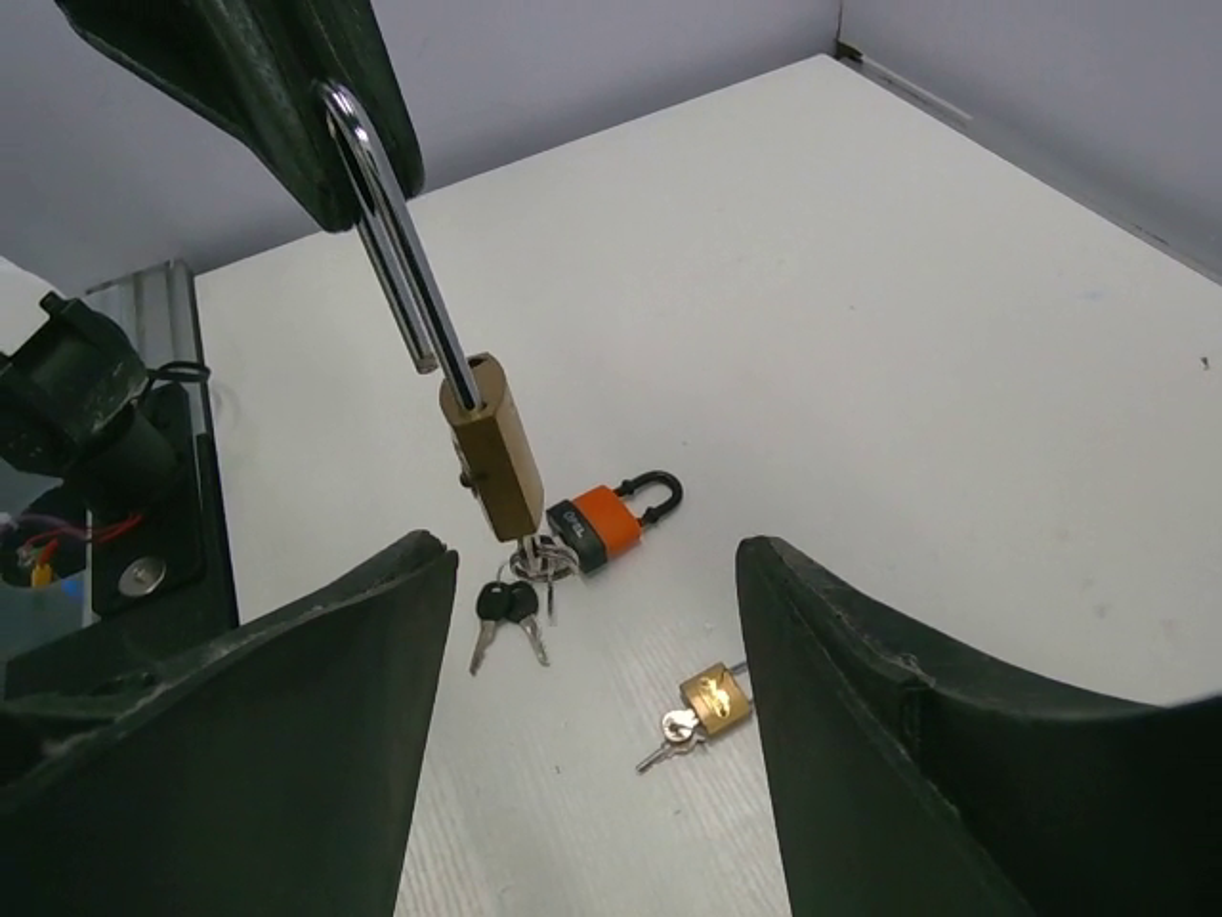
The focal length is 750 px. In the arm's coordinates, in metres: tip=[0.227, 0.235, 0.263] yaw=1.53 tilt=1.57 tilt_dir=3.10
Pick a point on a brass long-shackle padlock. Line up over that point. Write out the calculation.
Brass long-shackle padlock: pixel (489, 449)
Going straight down, the gripper lands at: (670, 849)
Gap right in the image ≈ -0.015 m
Gap up in the image ≈ 0.004 m
Image right, in the arm's axes = (cos(yaw), sin(yaw)) = (cos(1.53), sin(1.53)) = (0.041, 0.999)
Image up, in the arm's axes = (-sin(yaw), cos(yaw)) = (-0.999, 0.041)
Move = gap right × image right + gap up × image up = -0.015 × (0.041, 0.999) + 0.004 × (-0.999, 0.041) = (-0.005, -0.015) m
Goal = tip + move = (0.227, 0.235) + (-0.005, -0.015) = (0.222, 0.220) m
Length of the move = √((-0.005)² + (-0.015)²) = 0.016 m
Lined up before the move (within 0.02 m)? 0.016 < 0.02, so yes
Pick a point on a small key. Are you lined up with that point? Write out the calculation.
Small key: pixel (673, 732)
Going straight down, the gripper lands at: (670, 849)
Gap right in the image ≈ 0.004 m
Gap up in the image ≈ 0.053 m
Image right, in the arm's axes = (cos(yaw), sin(yaw)) = (cos(1.53), sin(1.53)) = (0.041, 0.999)
Image up, in the arm's axes = (-sin(yaw), cos(yaw)) = (-0.999, 0.041)
Move = gap right × image right + gap up × image up = 0.004 × (0.041, 0.999) + 0.053 × (-0.999, 0.041) = (-0.053, 0.006) m
Goal = tip + move = (0.227, 0.235) + (-0.053, 0.006) = (0.174, 0.241) m
Length of the move = √((-0.053)² + 0.006²) = 0.053 m
Lined up (within 0.02 m)? 0.053 ≥ 0.02, so no
